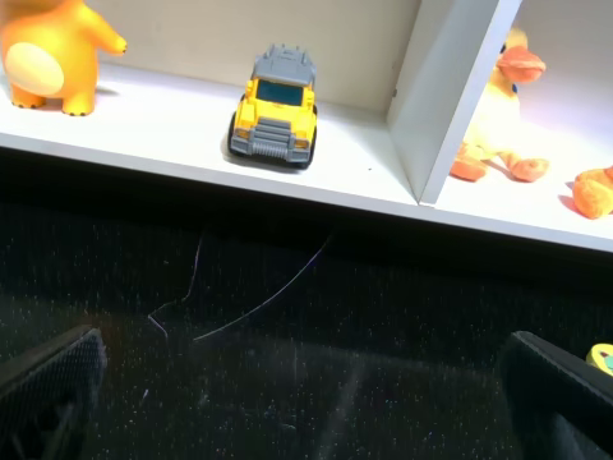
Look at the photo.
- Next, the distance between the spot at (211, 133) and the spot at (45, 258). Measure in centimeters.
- 16.5 cm
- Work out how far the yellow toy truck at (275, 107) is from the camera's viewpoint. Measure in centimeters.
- 28.5 cm
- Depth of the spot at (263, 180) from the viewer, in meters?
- 0.296 m
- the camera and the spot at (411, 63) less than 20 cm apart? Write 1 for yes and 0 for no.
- 0
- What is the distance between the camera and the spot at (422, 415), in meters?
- 0.269 m
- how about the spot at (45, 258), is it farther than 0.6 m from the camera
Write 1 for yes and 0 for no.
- 0
